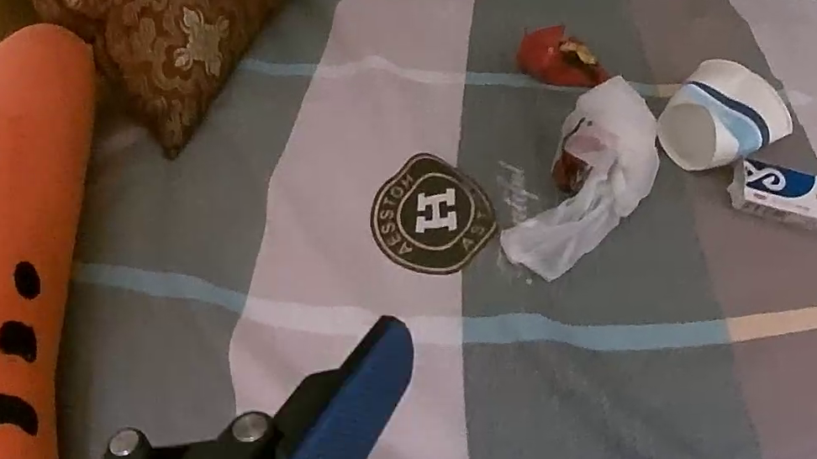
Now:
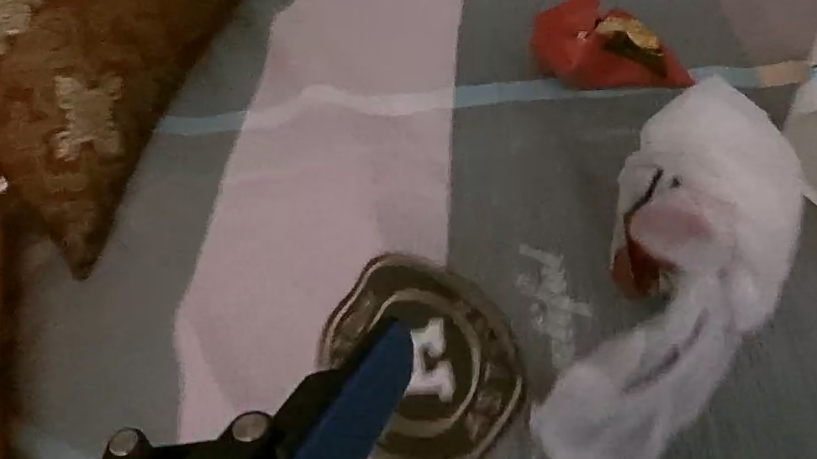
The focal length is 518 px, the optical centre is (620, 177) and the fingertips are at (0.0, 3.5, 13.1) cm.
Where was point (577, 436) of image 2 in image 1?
[525, 246]
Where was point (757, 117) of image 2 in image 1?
[636, 99]
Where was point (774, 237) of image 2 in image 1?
[638, 158]
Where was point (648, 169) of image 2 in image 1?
[577, 118]
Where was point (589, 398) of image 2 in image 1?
[534, 227]
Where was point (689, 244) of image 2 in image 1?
[593, 153]
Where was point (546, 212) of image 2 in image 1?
[517, 147]
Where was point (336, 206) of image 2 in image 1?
[387, 128]
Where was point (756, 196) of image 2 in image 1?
[631, 135]
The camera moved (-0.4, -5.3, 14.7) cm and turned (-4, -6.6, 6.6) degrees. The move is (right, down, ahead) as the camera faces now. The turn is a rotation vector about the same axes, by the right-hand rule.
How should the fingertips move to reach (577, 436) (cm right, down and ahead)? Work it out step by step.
In image 1: (525, 246)
Lens distortion: too large to triangulate
Depth by eye ≈ 14.2 cm
Right of the camera ≈ -1.3 cm
Down from the camera ≈ 7.8 cm
From the fingertips = (right, down, depth) - fingertips = (-1.3, 7.8, 14.2) - (0.0, 3.5, 13.1) = (-1.3, 4.3, 1.1) cm
If I closed now, would that point be between the fingertips? no
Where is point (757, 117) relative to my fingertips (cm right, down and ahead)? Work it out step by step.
In image 1: (636, 99)
Lens distortion: small
Corrected for the turn = (636, 99) rotated by (4, 6.6, -6.6) degrees = (685, 56)
Disparity in x = 685 - 757 = -72 px
Pixels from centre = 685 - 620 = 65 px
Depth = (focal length * move right - pixels from centre * move ahead) / disparity = (518 * (-0.4) - 65 * 14.7) / (-72) = (-207.2 - 955.5) / (-72) = -1162.7 / (-72) = 16.1 cm
Right of the camera = (x - centre x) * depth / focal length = (757 - 620) * 16.1 / 518 = 4.3 cm
Down from the camera = (y - centre y) * depth / focal length = (117 - 177) * 16.1 / 518 = -1.9 cm
From the fingertips = (right, down, depth) - fingertips = (4.3, -1.9, 16.1) - (0.0, 3.5, 13.1) = (4.3, -5.4, 3.0) cm
If I closed now, would that point be between the fingertips? no
